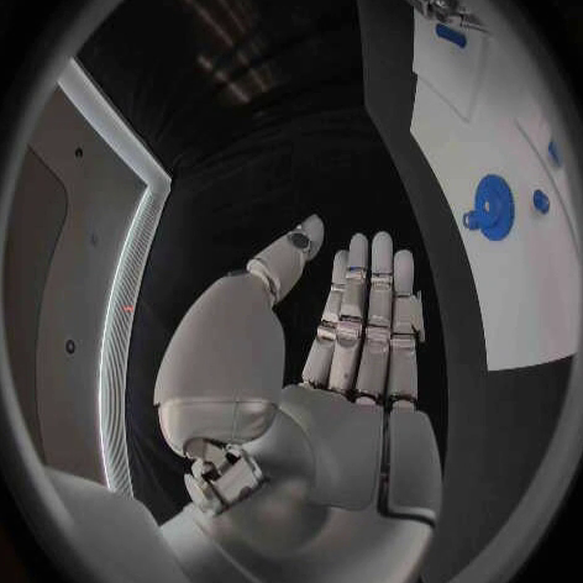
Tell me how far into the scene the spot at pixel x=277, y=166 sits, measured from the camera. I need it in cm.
Approximately 88.2 centimeters.
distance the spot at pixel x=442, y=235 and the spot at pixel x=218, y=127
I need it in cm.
Approximately 151.6 centimeters.
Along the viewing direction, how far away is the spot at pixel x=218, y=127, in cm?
Approximately 102.4 centimeters.
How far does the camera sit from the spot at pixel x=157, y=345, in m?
Approximately 0.889 meters.
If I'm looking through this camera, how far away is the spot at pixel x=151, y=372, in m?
Approximately 0.862 meters.
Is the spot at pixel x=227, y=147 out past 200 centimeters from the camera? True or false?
False.
